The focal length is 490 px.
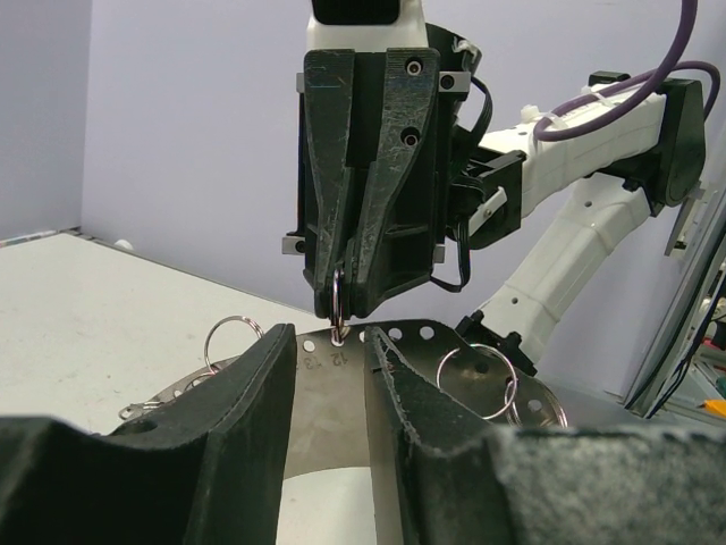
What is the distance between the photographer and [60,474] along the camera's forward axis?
3.5 centimetres

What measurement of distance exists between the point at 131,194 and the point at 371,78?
2.645 feet

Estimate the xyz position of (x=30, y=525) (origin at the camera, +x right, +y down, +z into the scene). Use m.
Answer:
(-0.022, 0.017, 0.031)

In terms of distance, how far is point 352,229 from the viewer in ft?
0.60

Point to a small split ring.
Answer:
(336, 304)

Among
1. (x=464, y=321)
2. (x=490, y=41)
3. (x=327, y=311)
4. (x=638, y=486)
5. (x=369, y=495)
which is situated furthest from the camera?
(x=490, y=41)

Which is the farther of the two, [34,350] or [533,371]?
[34,350]

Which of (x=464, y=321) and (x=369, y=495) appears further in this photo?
(x=464, y=321)

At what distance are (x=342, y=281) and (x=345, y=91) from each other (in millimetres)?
90

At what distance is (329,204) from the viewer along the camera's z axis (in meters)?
0.18

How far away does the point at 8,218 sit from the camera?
0.78m

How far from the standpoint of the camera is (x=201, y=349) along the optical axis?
61.2 cm

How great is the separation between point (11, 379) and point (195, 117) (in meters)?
0.51

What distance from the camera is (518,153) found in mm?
369

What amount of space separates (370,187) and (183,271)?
0.71 m

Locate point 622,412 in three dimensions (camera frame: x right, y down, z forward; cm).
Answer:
(37.8, 20.4, 72.2)

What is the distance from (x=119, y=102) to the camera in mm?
853

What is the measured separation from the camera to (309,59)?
8.30 inches
